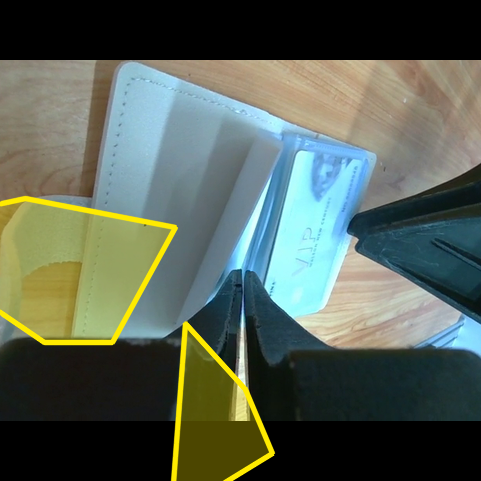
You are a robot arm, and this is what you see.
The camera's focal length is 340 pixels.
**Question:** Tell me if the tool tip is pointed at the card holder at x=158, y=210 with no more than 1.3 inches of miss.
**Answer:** No.

